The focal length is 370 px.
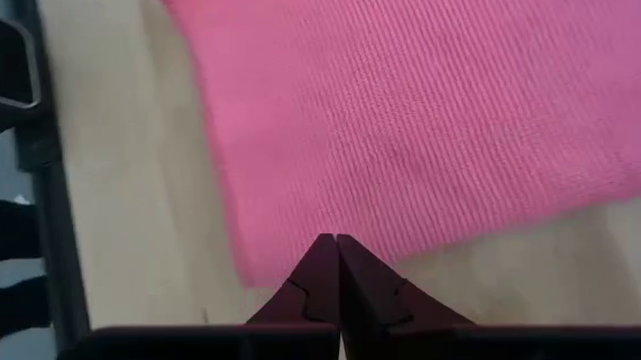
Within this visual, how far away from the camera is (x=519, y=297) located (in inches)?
4.72

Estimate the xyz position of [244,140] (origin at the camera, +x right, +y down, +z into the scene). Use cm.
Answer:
(-3.1, -1.6, 14.7)

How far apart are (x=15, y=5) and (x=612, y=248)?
28.1cm

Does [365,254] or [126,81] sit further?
[126,81]

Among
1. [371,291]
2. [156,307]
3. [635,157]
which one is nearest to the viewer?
[371,291]

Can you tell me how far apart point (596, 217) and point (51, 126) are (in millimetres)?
225

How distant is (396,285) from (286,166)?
79mm

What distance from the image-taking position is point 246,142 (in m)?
0.15

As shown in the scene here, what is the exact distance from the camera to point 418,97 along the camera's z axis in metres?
0.13

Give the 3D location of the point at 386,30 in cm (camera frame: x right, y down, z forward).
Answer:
(2.5, -5.7, 13.9)

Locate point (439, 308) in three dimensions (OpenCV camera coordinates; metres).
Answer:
(0.021, 0.023, 0.064)

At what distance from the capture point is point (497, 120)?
0.416ft

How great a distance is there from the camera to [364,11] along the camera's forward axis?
0.467 ft

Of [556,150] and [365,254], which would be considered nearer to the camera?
[365,254]

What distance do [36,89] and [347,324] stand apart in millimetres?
173

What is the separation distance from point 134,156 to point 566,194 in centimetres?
16.8

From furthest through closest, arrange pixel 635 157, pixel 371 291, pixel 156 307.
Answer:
1. pixel 156 307
2. pixel 635 157
3. pixel 371 291

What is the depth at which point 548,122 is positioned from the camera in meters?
0.12

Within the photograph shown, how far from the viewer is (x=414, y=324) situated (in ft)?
0.19

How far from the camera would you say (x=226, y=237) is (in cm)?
14.5

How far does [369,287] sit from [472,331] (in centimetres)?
3.6

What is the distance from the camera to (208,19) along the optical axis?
15.7cm

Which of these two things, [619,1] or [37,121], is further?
[37,121]
